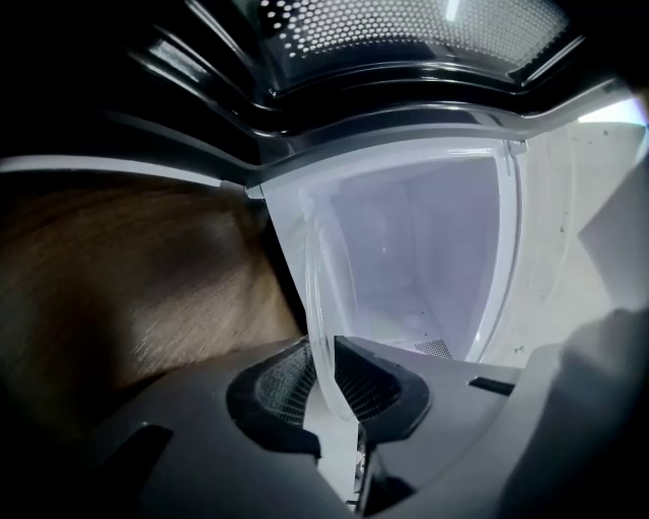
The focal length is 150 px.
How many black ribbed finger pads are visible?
There are two black ribbed finger pads.

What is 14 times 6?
14 times 6 is 84.

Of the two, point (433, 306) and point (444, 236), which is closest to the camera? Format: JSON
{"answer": "point (444, 236)"}

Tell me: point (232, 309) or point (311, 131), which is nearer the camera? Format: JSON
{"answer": "point (311, 131)"}

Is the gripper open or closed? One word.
Closed

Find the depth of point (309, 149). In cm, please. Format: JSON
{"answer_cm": 7.4}

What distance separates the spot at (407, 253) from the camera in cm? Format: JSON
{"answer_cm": 35.9}

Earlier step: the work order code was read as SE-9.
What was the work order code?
The work order code was SE-9.

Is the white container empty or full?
The white container looks empty.

